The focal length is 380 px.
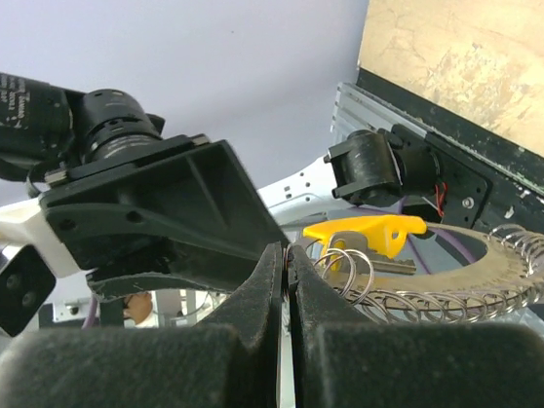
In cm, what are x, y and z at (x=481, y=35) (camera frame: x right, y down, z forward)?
(24.2, -19.5, 42.8)

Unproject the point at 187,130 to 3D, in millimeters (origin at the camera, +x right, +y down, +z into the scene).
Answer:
(-151, -131, 695)

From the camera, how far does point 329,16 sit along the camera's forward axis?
65.2 cm

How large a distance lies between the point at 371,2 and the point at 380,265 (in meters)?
0.598

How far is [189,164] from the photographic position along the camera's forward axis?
212mm

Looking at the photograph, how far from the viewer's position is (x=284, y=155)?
2.565 feet

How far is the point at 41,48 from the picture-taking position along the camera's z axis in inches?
22.08

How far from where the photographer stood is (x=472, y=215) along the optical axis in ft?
1.478

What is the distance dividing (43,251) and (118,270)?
0.042m

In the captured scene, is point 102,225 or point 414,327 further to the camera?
point 102,225

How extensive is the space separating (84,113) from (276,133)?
0.499 m

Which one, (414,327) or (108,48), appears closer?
(414,327)

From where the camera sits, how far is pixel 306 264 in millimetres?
113

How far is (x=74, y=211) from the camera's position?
0.190 meters

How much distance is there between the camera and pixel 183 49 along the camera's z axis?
0.618 metres

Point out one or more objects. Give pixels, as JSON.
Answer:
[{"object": "keyring", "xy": [502, 278]}]

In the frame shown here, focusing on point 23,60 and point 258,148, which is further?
point 258,148

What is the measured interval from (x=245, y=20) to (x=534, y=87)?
17.16 inches
